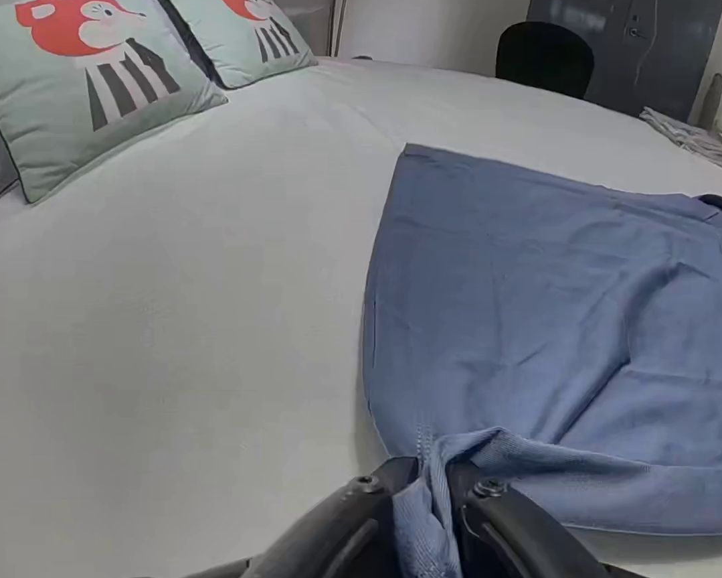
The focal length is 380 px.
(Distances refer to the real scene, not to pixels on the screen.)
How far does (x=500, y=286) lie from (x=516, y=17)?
2.723 meters

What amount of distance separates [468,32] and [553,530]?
9.355 ft

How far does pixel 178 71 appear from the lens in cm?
54.2

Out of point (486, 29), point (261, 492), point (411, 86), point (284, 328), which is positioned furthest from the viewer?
point (486, 29)

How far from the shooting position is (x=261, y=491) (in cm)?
16.0

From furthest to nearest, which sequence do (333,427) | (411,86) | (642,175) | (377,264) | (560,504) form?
(411,86), (642,175), (377,264), (333,427), (560,504)

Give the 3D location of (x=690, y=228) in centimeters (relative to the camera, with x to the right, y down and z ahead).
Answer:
(38.9, -8.0, 33.4)

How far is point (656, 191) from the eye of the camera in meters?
0.443

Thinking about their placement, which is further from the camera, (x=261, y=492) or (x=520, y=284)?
(x=520, y=284)

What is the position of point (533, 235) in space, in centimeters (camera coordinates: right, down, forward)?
(15.1, -4.9, 31.0)

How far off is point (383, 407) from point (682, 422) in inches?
6.99

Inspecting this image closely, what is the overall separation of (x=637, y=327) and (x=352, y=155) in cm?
35.7

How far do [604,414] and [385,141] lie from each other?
423 mm

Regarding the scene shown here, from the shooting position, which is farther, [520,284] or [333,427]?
[520,284]

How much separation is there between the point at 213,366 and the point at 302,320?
6.1cm

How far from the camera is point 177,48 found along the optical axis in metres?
0.556

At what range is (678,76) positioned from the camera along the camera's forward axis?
1833 millimetres

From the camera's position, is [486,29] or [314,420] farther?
[486,29]

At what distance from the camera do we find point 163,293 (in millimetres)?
258

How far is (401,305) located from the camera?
0.243m

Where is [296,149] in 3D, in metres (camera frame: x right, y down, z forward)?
(-0.086, -0.174, 0.457)

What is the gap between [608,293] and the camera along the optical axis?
24.4 centimetres

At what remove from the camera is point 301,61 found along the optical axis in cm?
95.8
